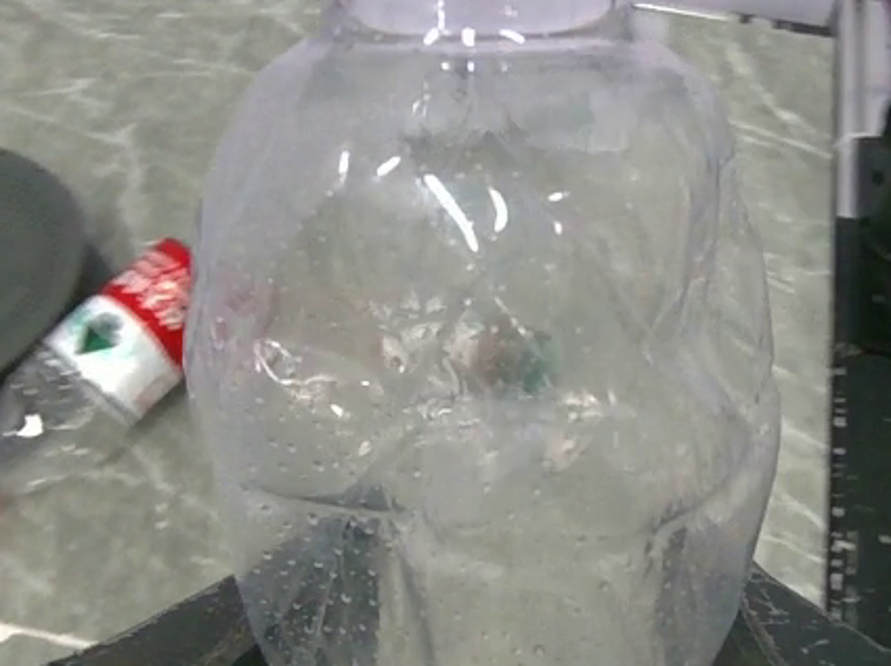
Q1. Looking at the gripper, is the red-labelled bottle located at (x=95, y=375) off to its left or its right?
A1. Left, as far as I can tell.

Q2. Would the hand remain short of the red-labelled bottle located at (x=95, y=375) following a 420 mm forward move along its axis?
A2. Nope.

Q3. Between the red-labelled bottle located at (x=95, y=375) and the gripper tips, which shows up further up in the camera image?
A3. In the camera image, the red-labelled bottle located at (x=95, y=375) appears further up.

